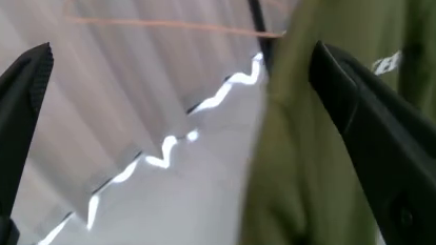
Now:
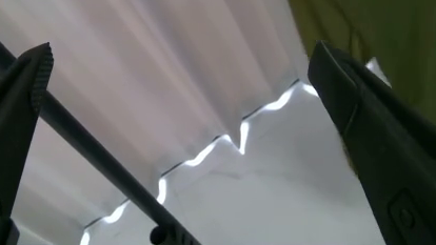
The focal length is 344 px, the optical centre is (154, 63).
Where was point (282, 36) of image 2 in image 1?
[119, 115]
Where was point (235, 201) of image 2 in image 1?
out of view
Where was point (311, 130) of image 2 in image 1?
[148, 199]
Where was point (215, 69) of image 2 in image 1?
[58, 150]
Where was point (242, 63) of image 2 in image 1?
[85, 142]
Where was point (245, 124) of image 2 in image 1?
[95, 199]
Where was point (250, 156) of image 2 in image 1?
[96, 231]
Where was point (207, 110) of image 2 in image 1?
[52, 191]
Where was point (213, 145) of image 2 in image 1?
[63, 224]
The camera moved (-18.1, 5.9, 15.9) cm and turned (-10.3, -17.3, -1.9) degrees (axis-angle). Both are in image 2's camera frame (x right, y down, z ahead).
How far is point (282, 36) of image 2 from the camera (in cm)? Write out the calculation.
Match in image 1: (119, 115)
Lens distortion: small
Without the rotation = (119, 115) rotated by (10.3, 17.3, 1.9) degrees = (223, 53)
Shift in x = 223 − 282 = -59 px
Pixels from centre = 223 − 154 = 69 px
Depth = (focal length × move right − pixels from centre × move ahead) ÷ shift = (344 × (-18.1) − 69 × 15.9) ÷ (-59) = (-6226.4 − 1097.1) ÷ (-59) = -7323.5 ÷ (-59) = 124.1 cm
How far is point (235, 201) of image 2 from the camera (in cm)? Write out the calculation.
Match in image 1: out of view, so can't triangulate
Depth ≈ 119.3 cm
